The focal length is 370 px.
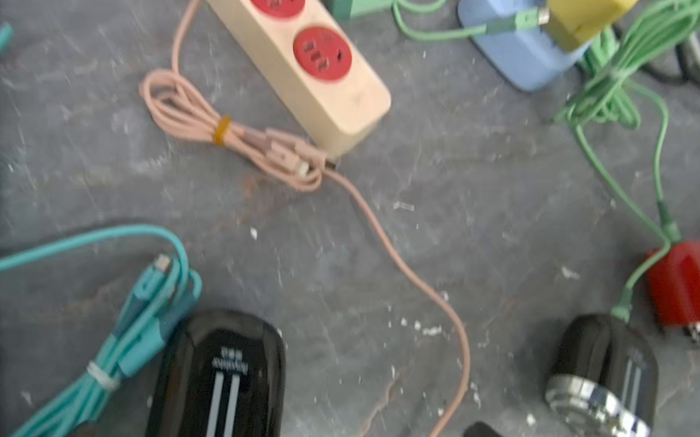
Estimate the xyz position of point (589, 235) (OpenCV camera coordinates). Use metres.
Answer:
(0.176, 0.012, 0.320)

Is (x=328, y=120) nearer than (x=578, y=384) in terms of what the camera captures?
Yes

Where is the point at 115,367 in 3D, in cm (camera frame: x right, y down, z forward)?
(-9.7, 5.8, 13.8)

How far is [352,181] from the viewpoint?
0.241m

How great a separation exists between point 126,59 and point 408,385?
0.238 metres

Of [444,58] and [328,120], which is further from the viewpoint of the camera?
[444,58]

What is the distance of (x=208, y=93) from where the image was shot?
0.214m

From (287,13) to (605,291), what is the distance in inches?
11.34

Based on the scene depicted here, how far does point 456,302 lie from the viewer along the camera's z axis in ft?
0.815

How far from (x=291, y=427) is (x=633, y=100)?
413 millimetres

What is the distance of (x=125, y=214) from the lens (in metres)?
0.174

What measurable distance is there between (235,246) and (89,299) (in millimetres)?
74

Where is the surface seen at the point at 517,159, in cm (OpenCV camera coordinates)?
(12.2, -4.2, 31.2)

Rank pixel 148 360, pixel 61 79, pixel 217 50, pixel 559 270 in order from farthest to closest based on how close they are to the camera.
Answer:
1. pixel 559 270
2. pixel 217 50
3. pixel 61 79
4. pixel 148 360

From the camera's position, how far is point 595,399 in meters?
0.231

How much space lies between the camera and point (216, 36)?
0.228 meters

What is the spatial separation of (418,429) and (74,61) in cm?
27.0

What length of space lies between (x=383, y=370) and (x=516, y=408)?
3.57 inches

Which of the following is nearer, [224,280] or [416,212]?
[224,280]

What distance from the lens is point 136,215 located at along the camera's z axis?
0.579 feet

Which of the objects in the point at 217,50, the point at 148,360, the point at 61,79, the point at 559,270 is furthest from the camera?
the point at 559,270

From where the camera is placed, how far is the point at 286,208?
21.6cm

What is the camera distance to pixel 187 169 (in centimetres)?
19.6
